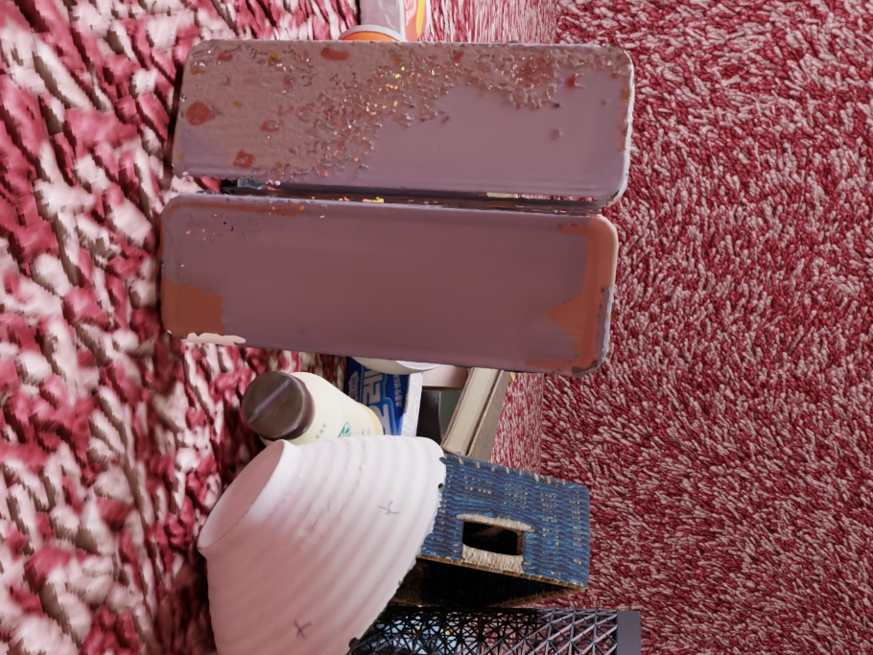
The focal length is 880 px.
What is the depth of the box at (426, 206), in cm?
41.6
